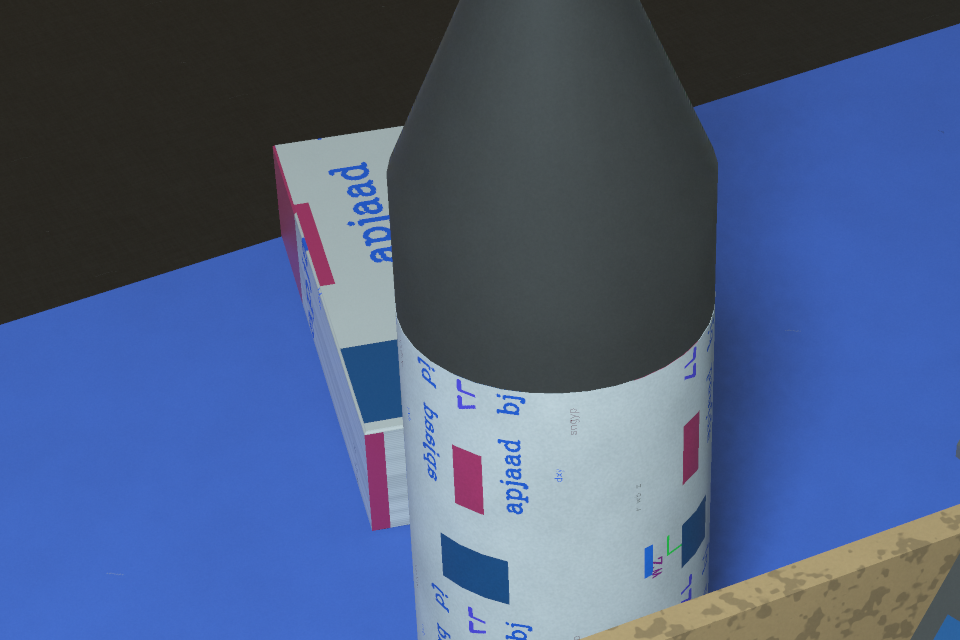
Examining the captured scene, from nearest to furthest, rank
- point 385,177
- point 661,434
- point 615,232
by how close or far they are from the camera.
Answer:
point 615,232
point 661,434
point 385,177

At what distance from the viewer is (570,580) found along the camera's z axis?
0.59 metres

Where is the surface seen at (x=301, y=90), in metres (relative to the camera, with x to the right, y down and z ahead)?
(-0.167, -0.215, 2.307)

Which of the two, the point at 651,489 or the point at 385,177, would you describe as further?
the point at 385,177

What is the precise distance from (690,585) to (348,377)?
0.17m

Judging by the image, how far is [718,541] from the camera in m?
0.74

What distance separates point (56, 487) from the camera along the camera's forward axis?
2.529 feet

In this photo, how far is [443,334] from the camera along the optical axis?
0.56 meters

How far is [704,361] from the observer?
0.58m

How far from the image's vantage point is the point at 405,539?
74.5 centimetres

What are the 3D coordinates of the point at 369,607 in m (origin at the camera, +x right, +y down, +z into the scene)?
(-0.032, 0.084, 0.721)

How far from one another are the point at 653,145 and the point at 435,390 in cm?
8.0

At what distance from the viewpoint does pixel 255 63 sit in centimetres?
235.1

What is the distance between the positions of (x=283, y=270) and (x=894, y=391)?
21.8 cm

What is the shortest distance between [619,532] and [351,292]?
8.79 inches

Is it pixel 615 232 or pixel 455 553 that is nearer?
pixel 615 232

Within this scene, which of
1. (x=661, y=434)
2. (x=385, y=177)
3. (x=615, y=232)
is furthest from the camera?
(x=385, y=177)

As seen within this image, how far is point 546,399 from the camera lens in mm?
555

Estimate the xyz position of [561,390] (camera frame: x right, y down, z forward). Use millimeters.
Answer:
(18, 16, 554)

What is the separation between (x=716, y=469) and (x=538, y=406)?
0.721ft

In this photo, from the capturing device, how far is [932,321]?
826mm

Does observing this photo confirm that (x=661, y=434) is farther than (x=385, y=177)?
No

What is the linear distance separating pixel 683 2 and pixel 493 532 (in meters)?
1.88
